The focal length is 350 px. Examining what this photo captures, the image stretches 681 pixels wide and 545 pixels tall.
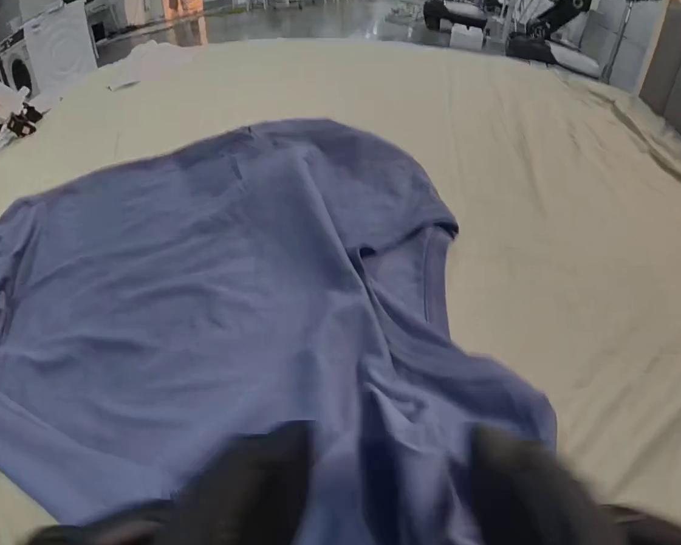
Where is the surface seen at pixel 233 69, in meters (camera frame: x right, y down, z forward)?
(-0.248, -0.438, 0.655)

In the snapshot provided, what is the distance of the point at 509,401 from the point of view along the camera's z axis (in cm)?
18.0

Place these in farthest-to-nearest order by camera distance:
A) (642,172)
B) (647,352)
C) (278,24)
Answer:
(278,24) → (642,172) → (647,352)

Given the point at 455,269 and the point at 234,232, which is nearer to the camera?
the point at 455,269

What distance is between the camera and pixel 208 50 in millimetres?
836

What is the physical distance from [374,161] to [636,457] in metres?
0.356

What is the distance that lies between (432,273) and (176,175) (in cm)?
31.3

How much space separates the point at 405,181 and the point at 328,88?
30.9cm

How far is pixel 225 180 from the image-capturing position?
360 millimetres

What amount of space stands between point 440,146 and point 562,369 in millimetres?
301

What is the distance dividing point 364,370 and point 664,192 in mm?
527

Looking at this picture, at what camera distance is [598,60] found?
2.308 metres

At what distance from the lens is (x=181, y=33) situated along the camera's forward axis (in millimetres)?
3863

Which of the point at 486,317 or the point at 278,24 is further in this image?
the point at 278,24

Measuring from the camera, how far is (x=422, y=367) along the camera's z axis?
0.679 ft

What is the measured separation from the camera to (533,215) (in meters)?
0.312

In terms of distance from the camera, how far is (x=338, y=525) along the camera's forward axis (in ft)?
0.484

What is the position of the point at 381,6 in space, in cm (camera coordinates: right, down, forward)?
(47.0, -407.9, 424.8)

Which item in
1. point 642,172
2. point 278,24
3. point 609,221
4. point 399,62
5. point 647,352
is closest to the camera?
point 647,352

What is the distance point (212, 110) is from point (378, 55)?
418 millimetres

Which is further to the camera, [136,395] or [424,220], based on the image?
[424,220]

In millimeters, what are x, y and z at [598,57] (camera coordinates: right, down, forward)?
(2456, -2190, 2302)

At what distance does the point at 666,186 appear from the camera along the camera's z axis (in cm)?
36.2
